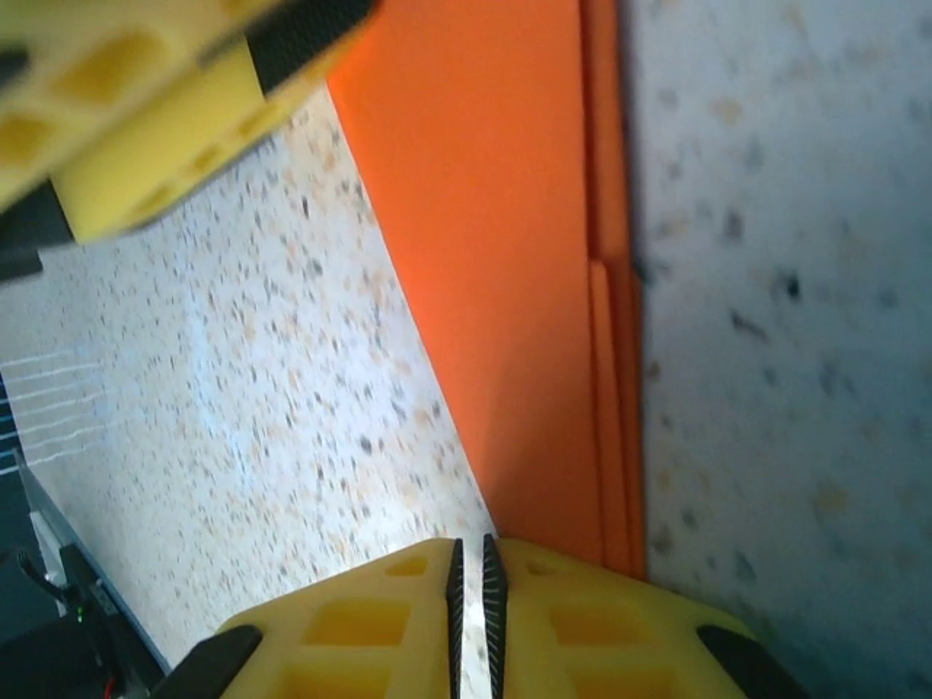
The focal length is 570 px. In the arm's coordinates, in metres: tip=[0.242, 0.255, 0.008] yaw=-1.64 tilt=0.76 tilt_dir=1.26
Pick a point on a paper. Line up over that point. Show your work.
Paper: at (510, 248)
Spot straight below the gripper: (494, 554)
Gap right in the picture ≈ 0.006 m
Gap up in the picture ≈ 0.053 m
Picture right, in the arm's axes = (cos(yaw), sin(yaw)) = (cos(-1.64), sin(-1.64)) = (-0.069, -0.998)
Picture up, in the arm's axes = (-sin(yaw), cos(yaw)) = (0.998, -0.069)
Move = gap right · picture right + gap up · picture up = 0.006 · (-0.069, -0.998) + 0.053 · (0.998, -0.069) = (0.052, -0.010) m
New position = tip + move = (0.242, 0.255) + (0.052, -0.010) = (0.294, 0.245) m
Length of the move = √(0.052² + (-0.010)²) = 0.053 m
Lined up to begin with (within 0.02 m)? 0.053 ≥ 0.02, so no
